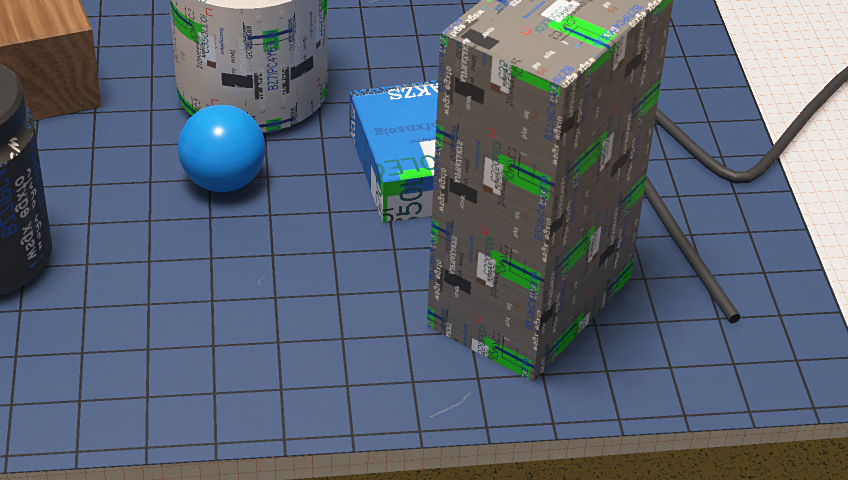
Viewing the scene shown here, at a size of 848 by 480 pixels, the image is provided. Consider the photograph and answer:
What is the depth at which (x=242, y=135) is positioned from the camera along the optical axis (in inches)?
32.94

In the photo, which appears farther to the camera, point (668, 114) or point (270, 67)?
point (668, 114)

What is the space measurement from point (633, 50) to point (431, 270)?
0.139 m

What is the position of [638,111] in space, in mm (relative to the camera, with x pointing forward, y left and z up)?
(739, -91, 55)

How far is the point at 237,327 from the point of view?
0.792 m

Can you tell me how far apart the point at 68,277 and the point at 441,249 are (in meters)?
0.183

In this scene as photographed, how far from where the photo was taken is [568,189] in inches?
27.93

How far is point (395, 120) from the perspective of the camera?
2.837 feet

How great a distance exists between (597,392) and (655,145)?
0.181 meters

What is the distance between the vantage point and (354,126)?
884mm

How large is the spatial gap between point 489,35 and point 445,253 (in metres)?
0.115

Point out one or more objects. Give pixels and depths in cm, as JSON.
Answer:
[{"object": "box", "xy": [540, 169], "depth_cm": 69.5}]

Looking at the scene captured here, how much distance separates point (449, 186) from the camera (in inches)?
28.88

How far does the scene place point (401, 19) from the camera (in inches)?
38.48

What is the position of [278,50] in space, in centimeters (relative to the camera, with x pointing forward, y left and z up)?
(85.8, 7.2, 9.4)

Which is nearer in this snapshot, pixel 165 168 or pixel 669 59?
pixel 165 168

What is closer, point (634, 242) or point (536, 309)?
point (536, 309)

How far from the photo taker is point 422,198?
0.843 meters
